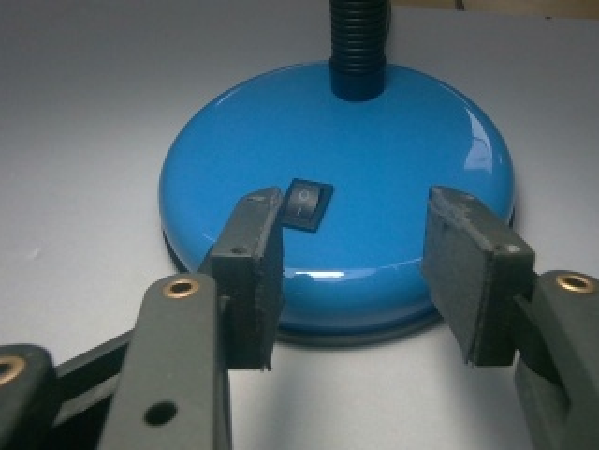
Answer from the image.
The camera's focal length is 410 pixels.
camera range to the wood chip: Not in the image.
the black rocker switch depth (from camera): 13.6 centimetres.
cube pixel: Can't see any cube.
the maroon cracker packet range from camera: Not in the image.
